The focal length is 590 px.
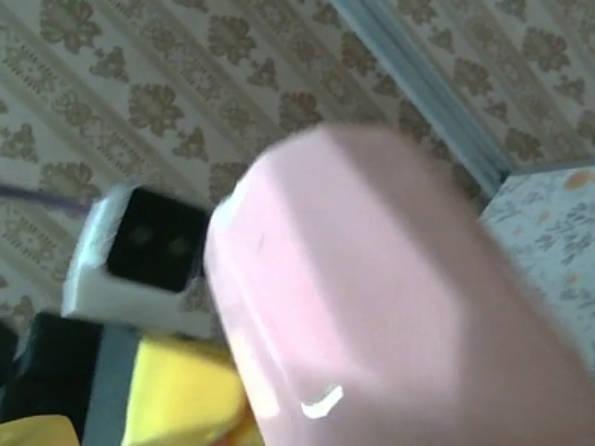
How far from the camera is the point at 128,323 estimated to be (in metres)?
0.257

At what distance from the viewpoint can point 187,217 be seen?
0.876 feet

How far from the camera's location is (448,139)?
3.008 feet

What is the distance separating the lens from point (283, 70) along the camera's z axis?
0.820 m

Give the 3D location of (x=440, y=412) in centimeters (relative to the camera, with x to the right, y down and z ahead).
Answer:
(2.6, 3.5, 10.5)

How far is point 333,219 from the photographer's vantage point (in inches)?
5.61

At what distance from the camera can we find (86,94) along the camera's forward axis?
0.725 m

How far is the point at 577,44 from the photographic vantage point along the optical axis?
660 millimetres

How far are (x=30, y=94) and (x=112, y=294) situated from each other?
53.1 centimetres

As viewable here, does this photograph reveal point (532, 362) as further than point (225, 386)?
No

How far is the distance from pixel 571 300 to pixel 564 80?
0.981 feet

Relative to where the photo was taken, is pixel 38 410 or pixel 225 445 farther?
pixel 38 410

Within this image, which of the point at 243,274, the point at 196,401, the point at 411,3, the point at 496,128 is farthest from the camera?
the point at 496,128

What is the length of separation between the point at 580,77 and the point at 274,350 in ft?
2.286

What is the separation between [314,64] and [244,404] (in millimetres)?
712

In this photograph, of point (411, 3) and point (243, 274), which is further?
point (411, 3)

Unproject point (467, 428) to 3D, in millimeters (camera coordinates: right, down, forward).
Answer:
(30, 37, 102)

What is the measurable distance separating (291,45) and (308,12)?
0.057 metres

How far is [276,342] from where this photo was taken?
134mm

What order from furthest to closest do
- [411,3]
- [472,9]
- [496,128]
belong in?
1. [496,128]
2. [411,3]
3. [472,9]

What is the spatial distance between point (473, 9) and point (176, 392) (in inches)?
27.14

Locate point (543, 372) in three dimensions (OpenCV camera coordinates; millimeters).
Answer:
(47, 29, 109)

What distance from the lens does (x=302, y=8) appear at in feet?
2.725
